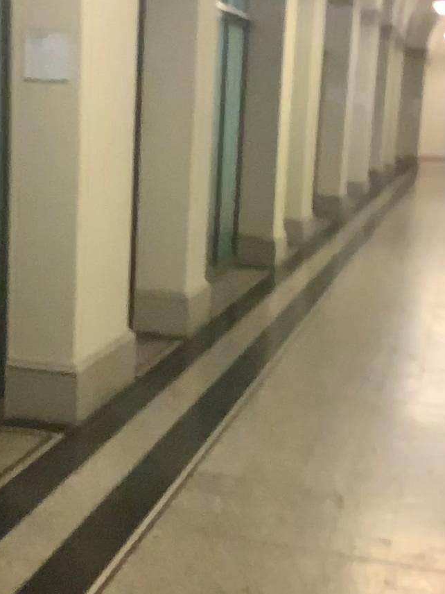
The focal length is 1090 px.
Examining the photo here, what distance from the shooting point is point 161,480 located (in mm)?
4287

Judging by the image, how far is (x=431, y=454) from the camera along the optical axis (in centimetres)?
479

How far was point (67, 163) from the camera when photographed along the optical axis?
4801 millimetres

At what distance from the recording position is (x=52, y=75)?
474 cm

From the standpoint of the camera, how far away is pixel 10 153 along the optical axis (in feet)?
15.5

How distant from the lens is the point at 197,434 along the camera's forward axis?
486 cm

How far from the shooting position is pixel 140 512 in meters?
3.96
